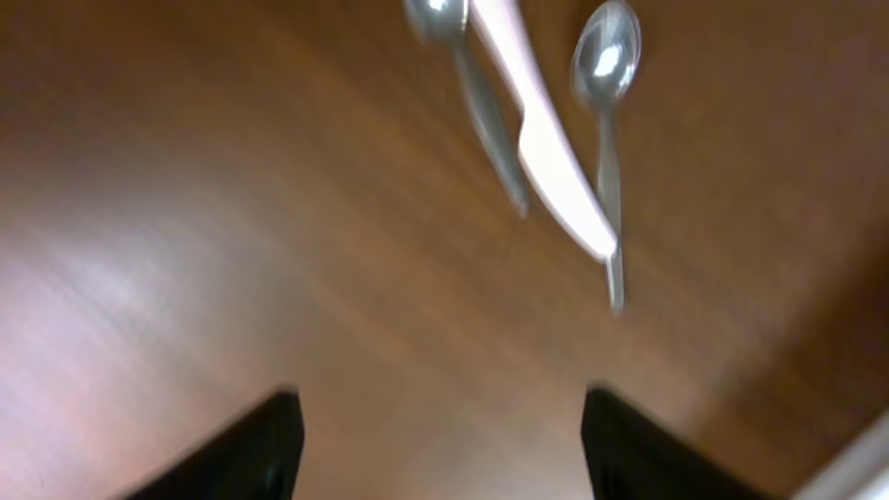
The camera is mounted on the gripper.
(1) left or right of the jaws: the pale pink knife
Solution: right
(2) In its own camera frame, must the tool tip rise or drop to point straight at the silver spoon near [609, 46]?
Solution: up
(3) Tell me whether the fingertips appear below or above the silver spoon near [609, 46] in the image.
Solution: below
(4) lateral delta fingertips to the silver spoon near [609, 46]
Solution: 2.8 inches to the right
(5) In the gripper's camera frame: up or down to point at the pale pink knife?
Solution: up
